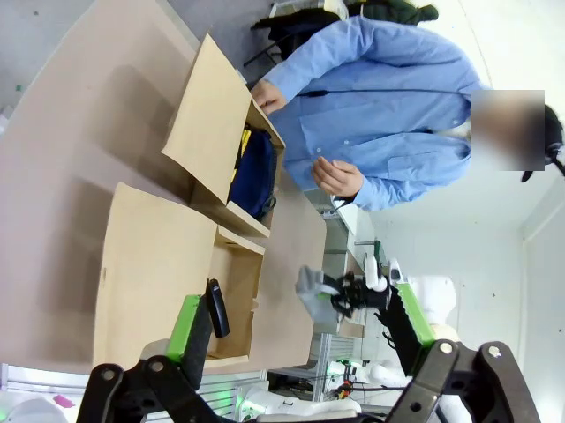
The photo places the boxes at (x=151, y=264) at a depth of 0.40 m.
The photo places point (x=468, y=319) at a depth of 2.82 m.
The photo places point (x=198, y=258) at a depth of 0.48 m.
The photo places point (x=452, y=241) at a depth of 3.29 m.
